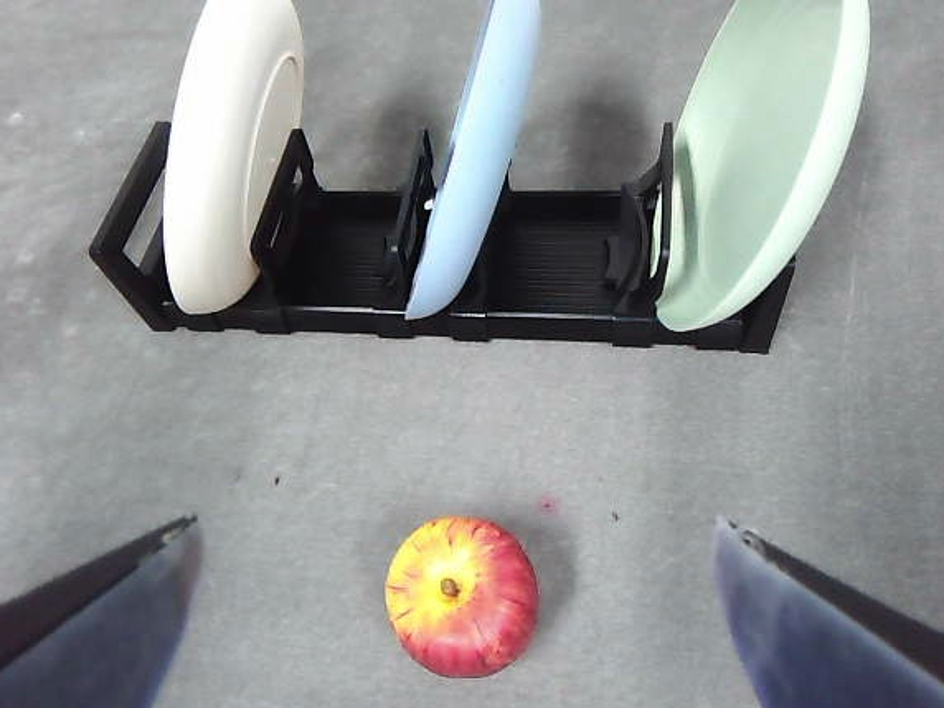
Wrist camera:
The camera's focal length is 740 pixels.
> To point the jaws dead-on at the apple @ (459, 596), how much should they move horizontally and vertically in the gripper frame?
0.006 m to the left, then 0.132 m down.
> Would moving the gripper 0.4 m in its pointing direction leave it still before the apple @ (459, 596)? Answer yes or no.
No.
